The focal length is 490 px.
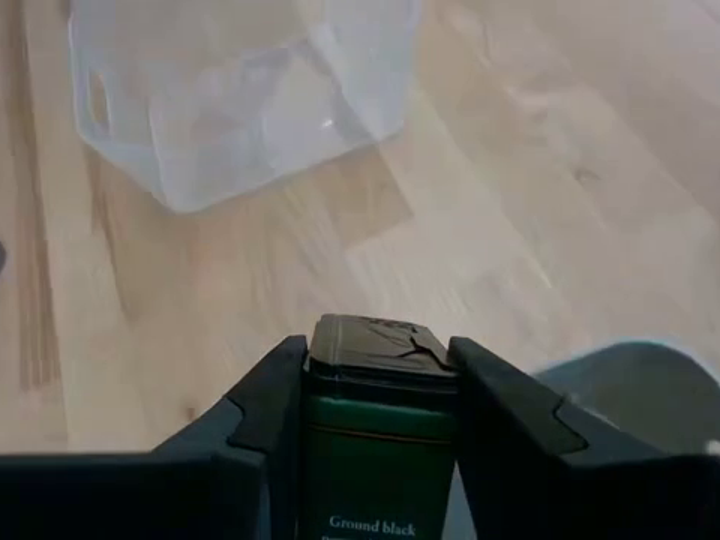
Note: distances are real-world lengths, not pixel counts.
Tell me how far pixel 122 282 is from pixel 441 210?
0.675ft

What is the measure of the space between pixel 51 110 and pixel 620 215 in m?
0.425

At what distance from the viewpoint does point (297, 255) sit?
296 millimetres

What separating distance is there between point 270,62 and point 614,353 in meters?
0.314

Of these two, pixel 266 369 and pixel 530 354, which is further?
pixel 530 354

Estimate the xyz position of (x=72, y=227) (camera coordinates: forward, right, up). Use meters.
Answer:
(0.331, -0.201, 0.030)

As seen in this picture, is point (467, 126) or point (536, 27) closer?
point (467, 126)

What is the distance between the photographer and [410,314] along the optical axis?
271mm

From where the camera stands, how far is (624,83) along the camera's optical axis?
31.7cm

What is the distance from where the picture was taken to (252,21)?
1.300ft

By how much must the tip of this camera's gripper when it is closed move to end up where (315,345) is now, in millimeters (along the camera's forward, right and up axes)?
(-14, -13, 4)

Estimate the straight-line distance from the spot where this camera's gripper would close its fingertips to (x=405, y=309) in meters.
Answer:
0.164

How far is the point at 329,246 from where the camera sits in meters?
0.296

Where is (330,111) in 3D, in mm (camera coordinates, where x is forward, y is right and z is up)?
(342, -21, 111)

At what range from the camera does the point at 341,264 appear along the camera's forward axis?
0.289 meters

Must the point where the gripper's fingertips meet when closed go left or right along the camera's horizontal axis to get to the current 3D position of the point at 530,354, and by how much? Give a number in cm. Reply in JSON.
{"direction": "right", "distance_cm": 8.1}

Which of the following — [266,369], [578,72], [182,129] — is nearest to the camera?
[266,369]

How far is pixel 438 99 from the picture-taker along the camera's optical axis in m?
0.333

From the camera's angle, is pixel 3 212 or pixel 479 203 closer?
pixel 479 203

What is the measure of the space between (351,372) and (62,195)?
1.134 ft

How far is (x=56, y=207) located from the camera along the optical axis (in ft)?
1.117

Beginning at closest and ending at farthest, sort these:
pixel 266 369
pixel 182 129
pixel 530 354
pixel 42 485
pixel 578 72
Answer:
1. pixel 42 485
2. pixel 266 369
3. pixel 530 354
4. pixel 578 72
5. pixel 182 129

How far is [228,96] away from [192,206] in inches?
3.83

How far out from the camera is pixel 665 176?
28.5cm

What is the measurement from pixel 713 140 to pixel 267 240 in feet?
0.878

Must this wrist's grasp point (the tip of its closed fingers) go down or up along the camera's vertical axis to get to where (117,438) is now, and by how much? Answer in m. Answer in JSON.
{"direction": "down", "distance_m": 0.075}

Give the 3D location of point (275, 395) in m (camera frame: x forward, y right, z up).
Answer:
(0.075, -0.013, -0.019)
